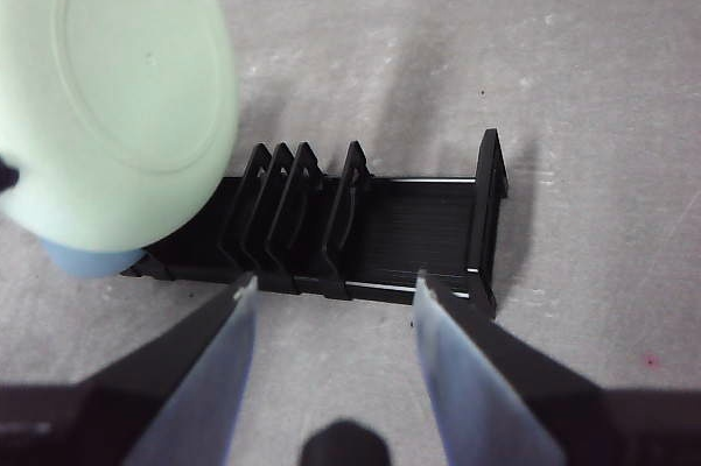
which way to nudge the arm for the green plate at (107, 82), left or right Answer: left
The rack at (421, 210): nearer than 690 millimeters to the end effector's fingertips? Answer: Yes
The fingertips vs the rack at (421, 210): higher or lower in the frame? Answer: The fingertips are lower in the frame.
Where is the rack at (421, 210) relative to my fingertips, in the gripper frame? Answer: Go 74 millimeters right, 115 millimeters down and 315 millimeters forward.
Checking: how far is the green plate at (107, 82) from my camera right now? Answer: 295 millimeters from the camera.
